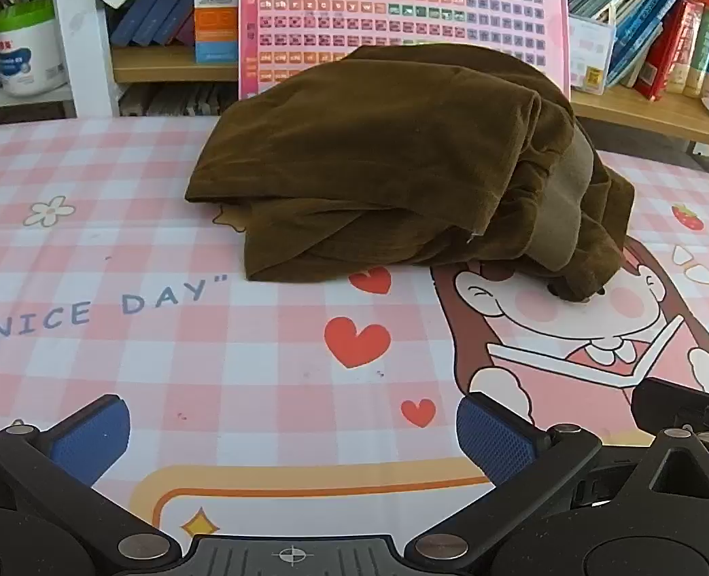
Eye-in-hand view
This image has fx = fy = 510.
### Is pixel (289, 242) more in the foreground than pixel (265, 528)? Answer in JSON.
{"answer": false}

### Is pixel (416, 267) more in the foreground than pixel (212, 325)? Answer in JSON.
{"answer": false}

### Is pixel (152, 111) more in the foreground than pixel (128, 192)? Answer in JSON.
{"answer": false}

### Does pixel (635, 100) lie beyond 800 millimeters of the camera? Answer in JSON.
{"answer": false}

